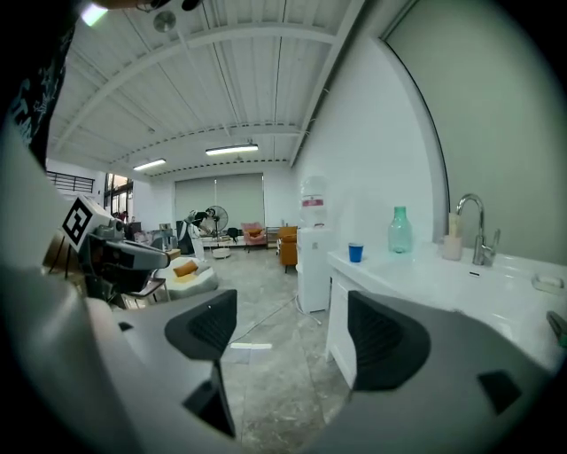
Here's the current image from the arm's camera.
depth from camera for the blue cup located at x=355, y=254
Tell me briefly.
=> The camera is separated from the blue cup located at x=355, y=254 by 53.0cm.
Please tell me whether point x=398, y=224 or point x=187, y=246 is farther from the camera. Tell me briefly.
=> Of point x=398, y=224 and point x=187, y=246, the one farther from the camera is point x=187, y=246.
Check which of point x=367, y=128 and point x=286, y=267 is farther from the camera. Tell me briefly.
=> In this photo, of point x=367, y=128 and point x=286, y=267, the more distant one is point x=286, y=267.
